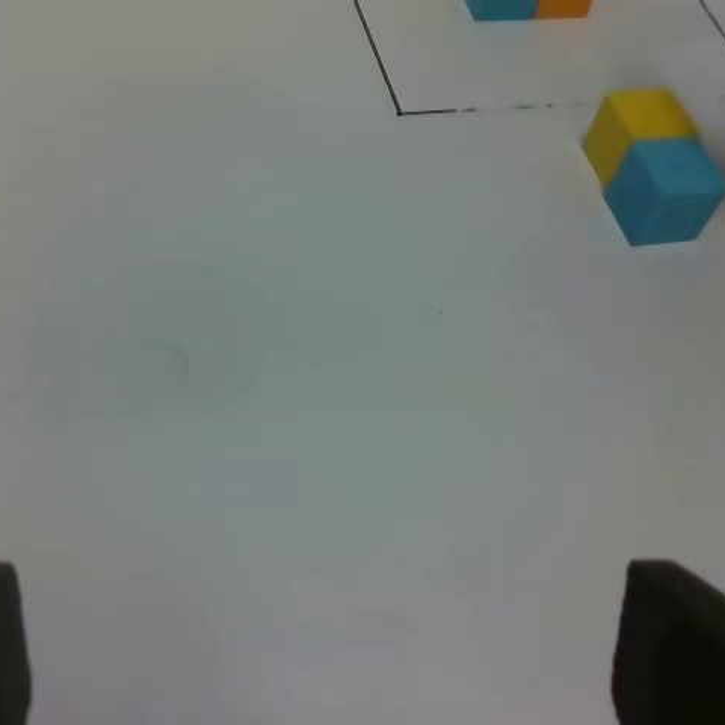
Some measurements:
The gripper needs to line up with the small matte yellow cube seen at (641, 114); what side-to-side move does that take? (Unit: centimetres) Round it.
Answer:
18 cm right.
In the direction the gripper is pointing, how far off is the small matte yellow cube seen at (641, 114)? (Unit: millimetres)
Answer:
~401 mm.
